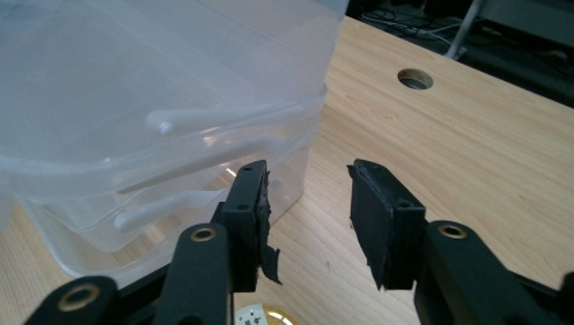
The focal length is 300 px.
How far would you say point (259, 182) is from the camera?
0.299ft

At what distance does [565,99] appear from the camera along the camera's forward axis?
1.406 metres

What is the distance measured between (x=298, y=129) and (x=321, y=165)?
0.117 m

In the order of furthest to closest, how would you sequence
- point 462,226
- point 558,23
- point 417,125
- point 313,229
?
point 558,23 > point 417,125 > point 313,229 > point 462,226

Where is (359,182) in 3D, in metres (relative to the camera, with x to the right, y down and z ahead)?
(0.023, 0.006, 0.093)

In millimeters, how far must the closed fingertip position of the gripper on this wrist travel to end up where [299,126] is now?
97

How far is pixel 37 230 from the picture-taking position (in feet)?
0.864

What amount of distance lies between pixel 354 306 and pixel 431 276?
18.4cm

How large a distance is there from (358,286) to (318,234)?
53mm

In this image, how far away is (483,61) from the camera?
1592 millimetres

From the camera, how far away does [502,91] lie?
401 millimetres

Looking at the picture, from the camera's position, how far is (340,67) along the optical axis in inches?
16.83

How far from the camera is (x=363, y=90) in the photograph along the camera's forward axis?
1.300 ft

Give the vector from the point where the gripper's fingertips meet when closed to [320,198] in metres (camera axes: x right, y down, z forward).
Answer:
(0.024, 0.029, 0.176)

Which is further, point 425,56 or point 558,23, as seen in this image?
point 558,23

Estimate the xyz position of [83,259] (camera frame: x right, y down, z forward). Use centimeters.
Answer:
(-17.2, 8.2, 24.7)

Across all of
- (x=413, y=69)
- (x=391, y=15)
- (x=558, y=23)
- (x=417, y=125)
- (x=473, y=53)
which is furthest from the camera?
(x=391, y=15)

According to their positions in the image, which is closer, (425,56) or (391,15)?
(425,56)

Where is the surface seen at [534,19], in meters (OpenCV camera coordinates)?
(1.083, -0.625, 1.280)

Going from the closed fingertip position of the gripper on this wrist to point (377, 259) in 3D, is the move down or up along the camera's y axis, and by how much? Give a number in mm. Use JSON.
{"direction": "down", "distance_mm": 20}

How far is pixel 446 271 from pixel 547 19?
5.689ft

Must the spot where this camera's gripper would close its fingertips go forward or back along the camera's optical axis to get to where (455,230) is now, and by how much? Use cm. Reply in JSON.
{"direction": "back", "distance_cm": 4.5}

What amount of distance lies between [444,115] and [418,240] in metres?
0.350

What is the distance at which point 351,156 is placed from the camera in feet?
1.061

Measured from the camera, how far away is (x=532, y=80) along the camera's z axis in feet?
4.910

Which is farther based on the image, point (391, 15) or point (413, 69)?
point (391, 15)

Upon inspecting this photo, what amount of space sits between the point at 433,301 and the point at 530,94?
46.5 centimetres
